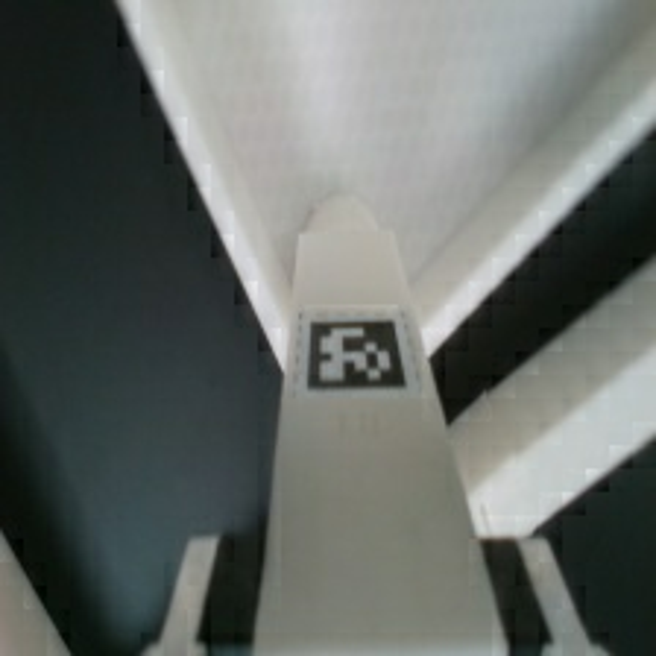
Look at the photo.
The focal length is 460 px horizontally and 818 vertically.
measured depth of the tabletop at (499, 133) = 18 cm.
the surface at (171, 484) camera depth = 21 cm.
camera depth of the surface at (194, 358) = 19 cm.
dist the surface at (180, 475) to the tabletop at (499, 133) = 16 cm.
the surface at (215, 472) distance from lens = 21 cm.
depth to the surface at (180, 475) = 20 cm.
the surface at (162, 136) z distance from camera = 17 cm.
